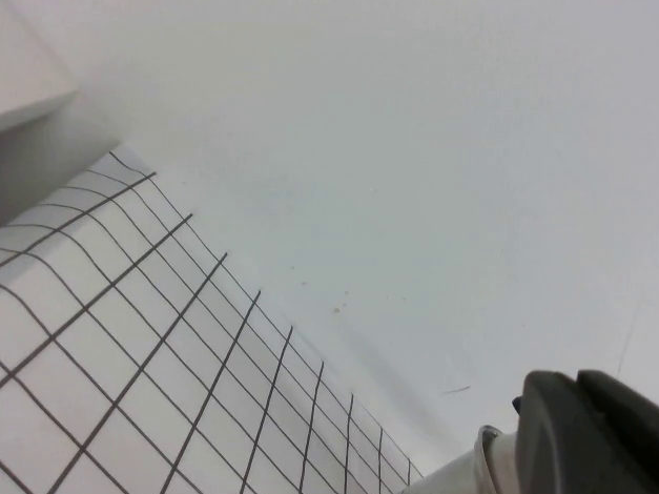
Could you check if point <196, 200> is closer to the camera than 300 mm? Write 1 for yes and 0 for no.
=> 0
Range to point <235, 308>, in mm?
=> About 535 mm.
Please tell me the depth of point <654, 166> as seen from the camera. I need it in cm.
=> The camera is 55.1 cm from point <654, 166>.
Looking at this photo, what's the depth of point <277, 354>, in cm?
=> Its depth is about 55.2 cm.
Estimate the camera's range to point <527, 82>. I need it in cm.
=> It's 53.3 cm away.
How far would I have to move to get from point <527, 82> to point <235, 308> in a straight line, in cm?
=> It comes to 30.7 cm.
